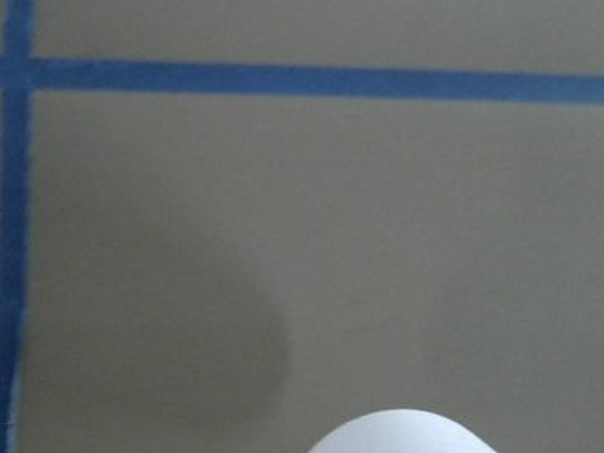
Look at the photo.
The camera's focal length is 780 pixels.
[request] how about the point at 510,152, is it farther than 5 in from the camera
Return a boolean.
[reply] true
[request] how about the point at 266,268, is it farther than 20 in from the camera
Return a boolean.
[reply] false
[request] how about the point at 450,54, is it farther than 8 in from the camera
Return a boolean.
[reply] true
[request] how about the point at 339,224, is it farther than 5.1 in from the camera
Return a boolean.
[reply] true
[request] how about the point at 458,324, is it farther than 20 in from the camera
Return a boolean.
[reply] false
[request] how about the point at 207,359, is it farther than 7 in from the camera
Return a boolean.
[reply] true
